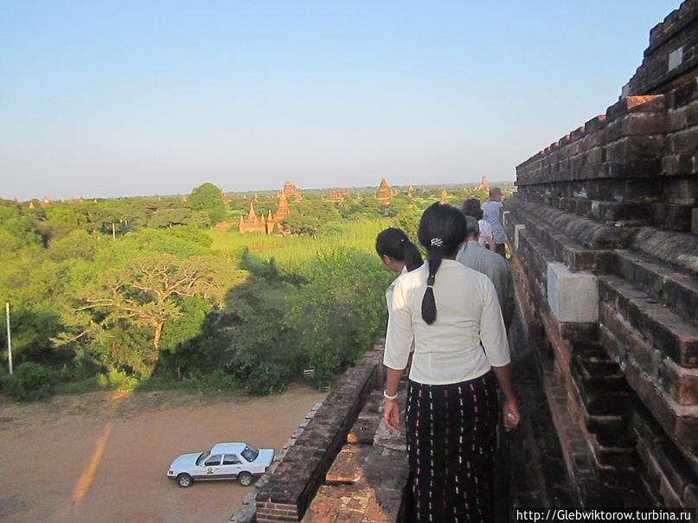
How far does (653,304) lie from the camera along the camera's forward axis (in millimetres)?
1418

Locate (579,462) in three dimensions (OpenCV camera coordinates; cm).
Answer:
(89, 78, 217)

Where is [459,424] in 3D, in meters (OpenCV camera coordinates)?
(0.40, 0.59, 2.03)

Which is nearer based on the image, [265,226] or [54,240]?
[54,240]

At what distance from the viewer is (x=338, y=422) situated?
155 inches

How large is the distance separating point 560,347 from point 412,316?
0.73 metres

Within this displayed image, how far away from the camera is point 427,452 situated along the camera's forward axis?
2.06 metres

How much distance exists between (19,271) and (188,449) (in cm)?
1279

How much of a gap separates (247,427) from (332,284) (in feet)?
14.7

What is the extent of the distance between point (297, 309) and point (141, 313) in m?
5.29

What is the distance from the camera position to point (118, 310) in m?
17.8

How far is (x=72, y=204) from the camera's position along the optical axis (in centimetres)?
4134

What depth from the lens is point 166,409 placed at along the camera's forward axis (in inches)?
606

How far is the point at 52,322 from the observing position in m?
19.5

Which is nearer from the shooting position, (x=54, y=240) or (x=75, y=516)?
(x=75, y=516)

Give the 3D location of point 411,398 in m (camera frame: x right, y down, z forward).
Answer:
(0.23, 0.51, 2.09)

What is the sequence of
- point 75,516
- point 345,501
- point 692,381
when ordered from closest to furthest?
point 692,381
point 345,501
point 75,516

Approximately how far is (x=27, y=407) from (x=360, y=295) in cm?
1005

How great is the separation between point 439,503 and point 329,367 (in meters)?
14.1

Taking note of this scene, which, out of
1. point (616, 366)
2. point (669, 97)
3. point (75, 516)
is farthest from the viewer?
point (75, 516)

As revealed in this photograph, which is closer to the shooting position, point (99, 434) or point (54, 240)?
point (99, 434)

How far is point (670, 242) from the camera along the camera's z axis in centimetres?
155

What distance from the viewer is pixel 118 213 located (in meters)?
43.9
